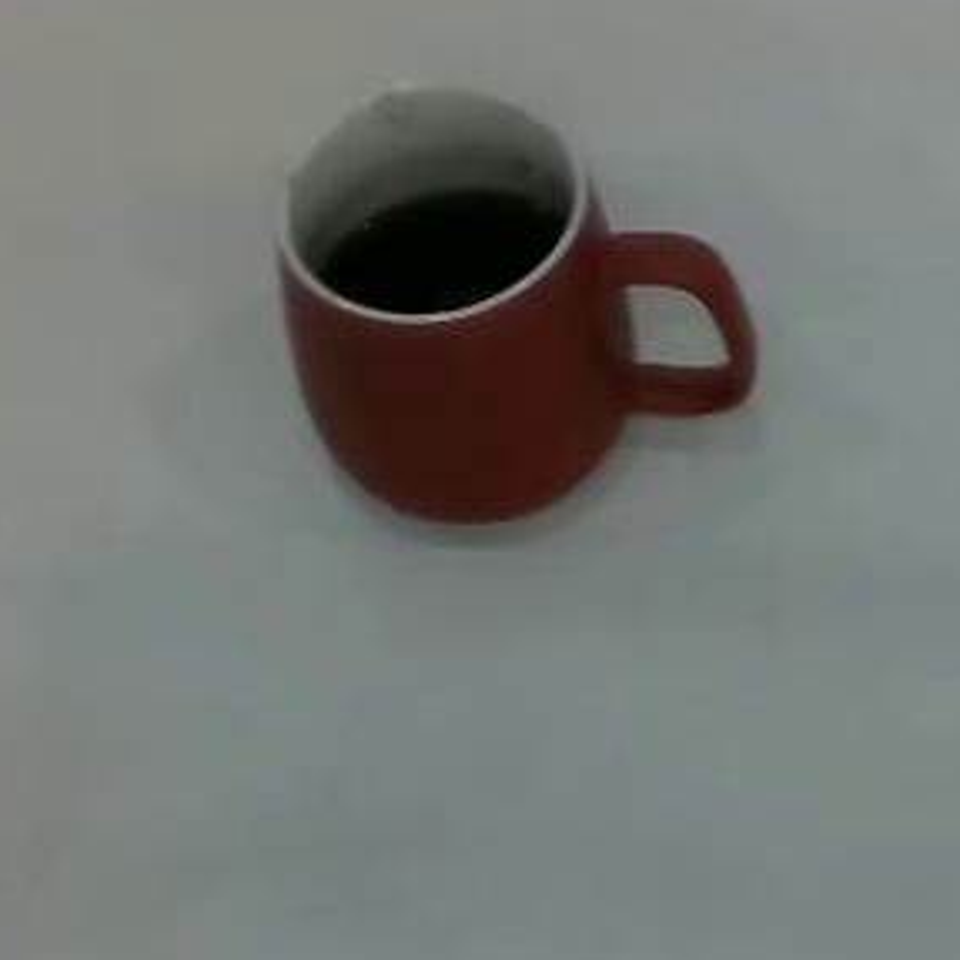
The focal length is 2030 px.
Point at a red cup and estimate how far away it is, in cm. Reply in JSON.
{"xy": [476, 413], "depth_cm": 52.3}
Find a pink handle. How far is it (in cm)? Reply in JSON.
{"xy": [684, 262], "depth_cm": 54.8}
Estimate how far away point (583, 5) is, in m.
0.66
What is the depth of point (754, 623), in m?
0.55
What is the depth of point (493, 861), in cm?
51.8
